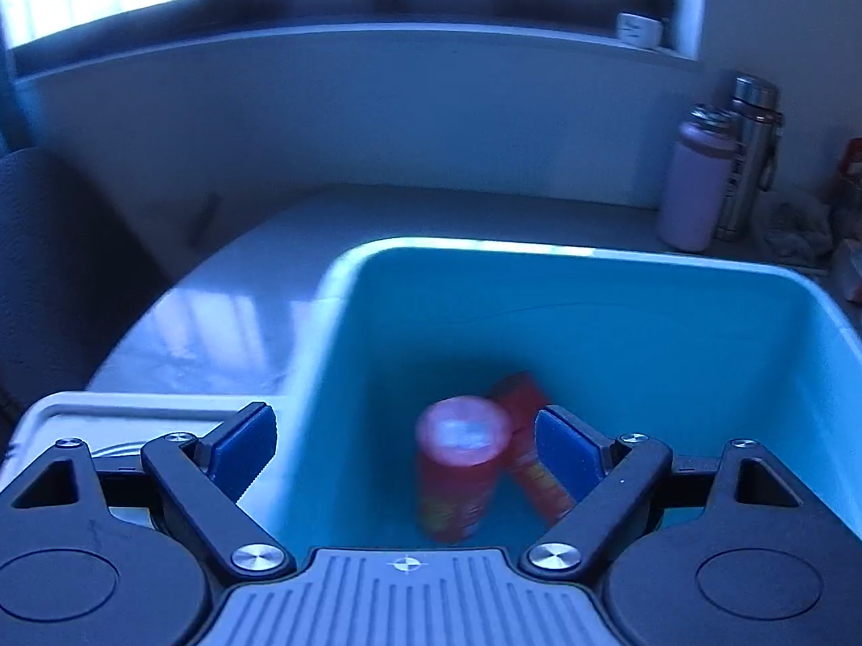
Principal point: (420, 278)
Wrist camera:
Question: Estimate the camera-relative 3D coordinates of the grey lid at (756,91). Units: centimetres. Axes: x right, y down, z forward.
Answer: (45.2, -26.2, 51.9)

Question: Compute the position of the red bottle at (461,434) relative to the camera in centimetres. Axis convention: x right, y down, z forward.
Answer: (2.7, 8.2, 28.0)

